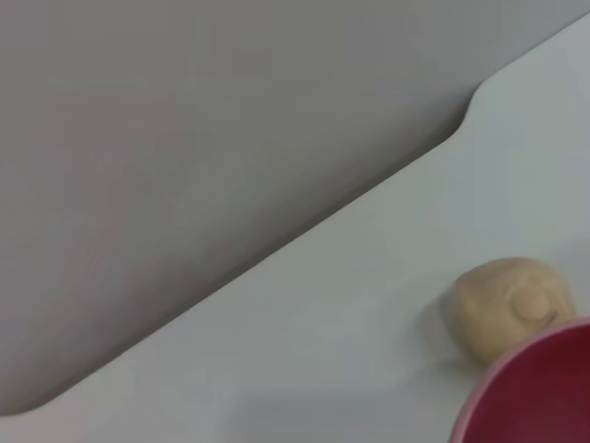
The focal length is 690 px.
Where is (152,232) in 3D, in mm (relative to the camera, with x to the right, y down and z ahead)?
(-80, 7, 390)

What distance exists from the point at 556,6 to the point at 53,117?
1.206 ft

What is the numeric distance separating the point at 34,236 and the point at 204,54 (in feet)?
0.401

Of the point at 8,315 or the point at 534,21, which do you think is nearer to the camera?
the point at 8,315

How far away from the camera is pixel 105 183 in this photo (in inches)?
13.63

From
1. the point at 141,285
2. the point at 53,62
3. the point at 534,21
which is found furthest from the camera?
the point at 534,21

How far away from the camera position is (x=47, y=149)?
12.27 inches

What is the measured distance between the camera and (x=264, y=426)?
0.367 m

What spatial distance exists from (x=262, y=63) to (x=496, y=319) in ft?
0.574

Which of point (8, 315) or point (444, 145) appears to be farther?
point (444, 145)

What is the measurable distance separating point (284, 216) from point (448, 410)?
16.2 centimetres

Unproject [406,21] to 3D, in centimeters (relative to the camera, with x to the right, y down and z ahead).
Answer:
(6.5, -11.7, 41.0)

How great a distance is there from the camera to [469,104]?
509 mm

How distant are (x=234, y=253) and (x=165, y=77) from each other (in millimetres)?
154

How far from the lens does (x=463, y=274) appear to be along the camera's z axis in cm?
38.0

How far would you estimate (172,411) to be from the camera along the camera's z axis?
37.8cm

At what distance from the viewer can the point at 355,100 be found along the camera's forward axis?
42.8 cm

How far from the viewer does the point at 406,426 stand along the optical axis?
36.0cm

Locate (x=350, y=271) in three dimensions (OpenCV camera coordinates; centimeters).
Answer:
(3.3, 3.0, 41.9)

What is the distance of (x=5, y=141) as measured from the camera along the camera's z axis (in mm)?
296

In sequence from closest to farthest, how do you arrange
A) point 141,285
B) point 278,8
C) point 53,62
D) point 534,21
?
point 53,62 → point 278,8 → point 141,285 → point 534,21

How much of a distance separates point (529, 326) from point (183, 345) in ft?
0.613
